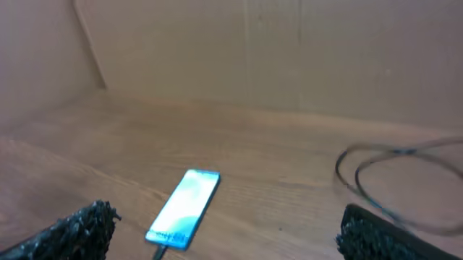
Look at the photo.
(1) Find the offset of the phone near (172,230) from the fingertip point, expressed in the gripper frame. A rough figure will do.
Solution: Left 9 cm; down 22 cm; forward 19 cm
